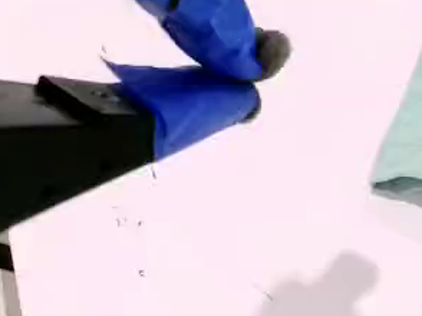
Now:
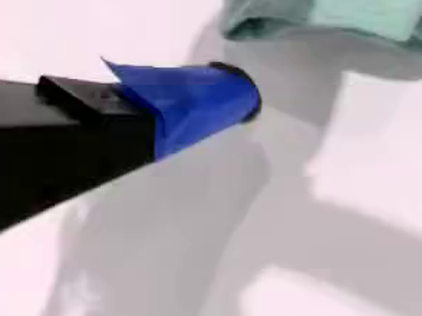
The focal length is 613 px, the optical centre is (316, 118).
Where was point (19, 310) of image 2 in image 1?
[189, 197]
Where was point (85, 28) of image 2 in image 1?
[312, 19]
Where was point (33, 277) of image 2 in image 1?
[210, 175]
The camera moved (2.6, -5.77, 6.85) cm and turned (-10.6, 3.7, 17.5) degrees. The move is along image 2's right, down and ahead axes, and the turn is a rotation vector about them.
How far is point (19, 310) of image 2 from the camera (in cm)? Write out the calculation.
Same point in image 1: (189, 197)
Lens distortion: too large to triangulate
Depth by eye ≈ 19.0 cm
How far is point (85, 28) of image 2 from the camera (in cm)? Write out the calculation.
Same point in image 1: (312, 19)
Lens distortion: too large to triangulate
Depth by eye ≈ 17.3 cm
